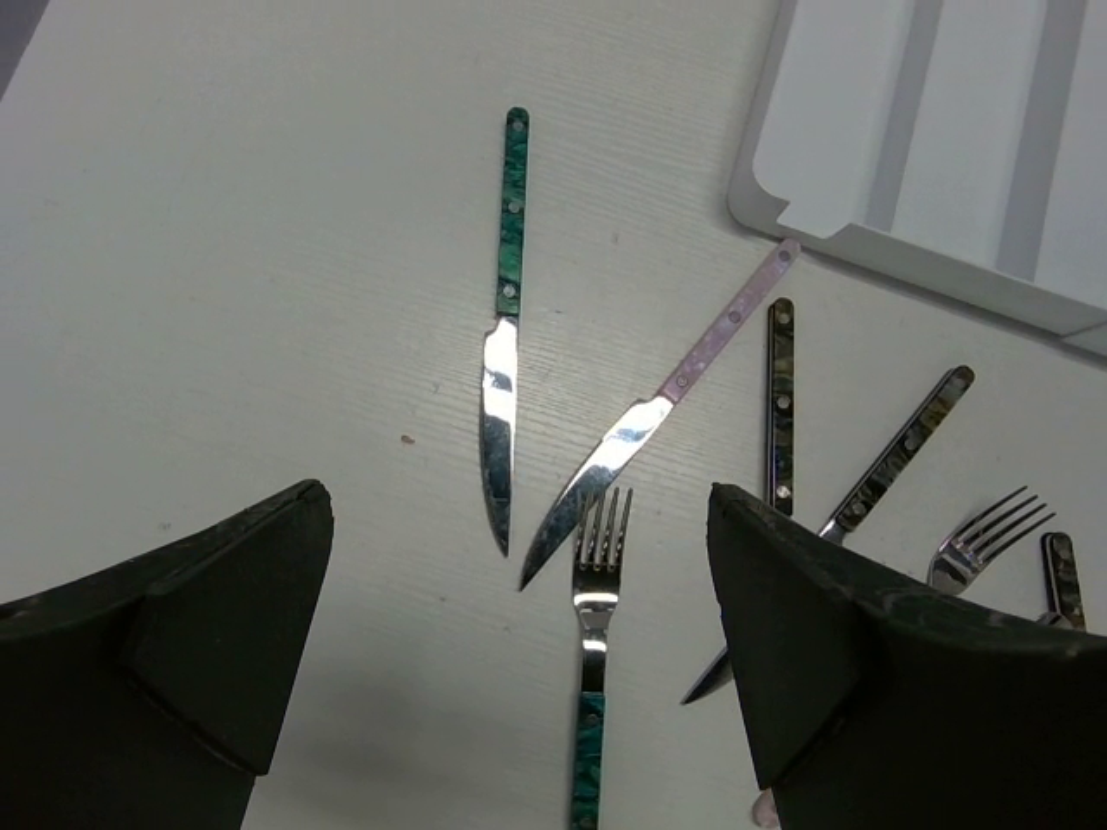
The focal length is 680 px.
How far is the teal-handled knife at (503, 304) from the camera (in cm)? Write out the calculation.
Actual span ≈ 22.4 cm
Opposite edges: (493, 531), (512, 107)
Span in the image = √((512 − 493)² + (531 − 107)²) = 424 px
Depth = focal length × actual span ÷ span in the image = 680 × 22.4 ÷ 424 = 35.9 cm
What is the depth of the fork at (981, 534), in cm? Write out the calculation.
Actual span ≈ 2.4 cm
Opposite edges: (968, 519), (998, 555)
Span in the image = √((998 − 968)² + (555 − 519)²) = 47 px
Depth = focal length × actual span ÷ span in the image = 680 × 2.4 ÷ 47 = 34.7 cm
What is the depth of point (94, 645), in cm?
7.3
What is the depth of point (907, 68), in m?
0.392
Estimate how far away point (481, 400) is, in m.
0.343
